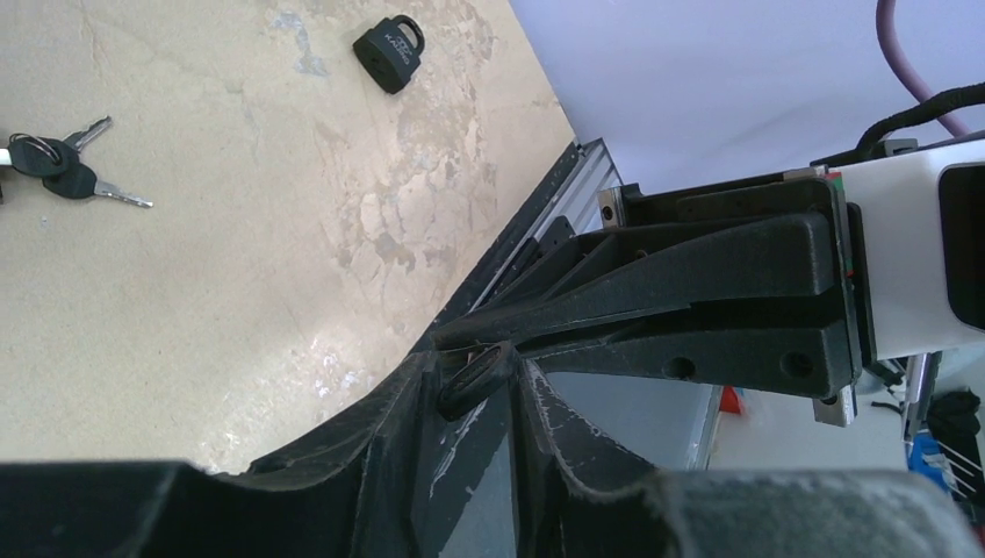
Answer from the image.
Suppose a half-photo thumbnail must exclude the key at (x=77, y=185). Which half, right or left, should it show? Answer in JSON.
Answer: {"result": "right"}
To shove the key at (x=77, y=185) toward the middle of the image, which side of it do you press on, right or left? Answer in JSON.
Answer: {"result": "left"}
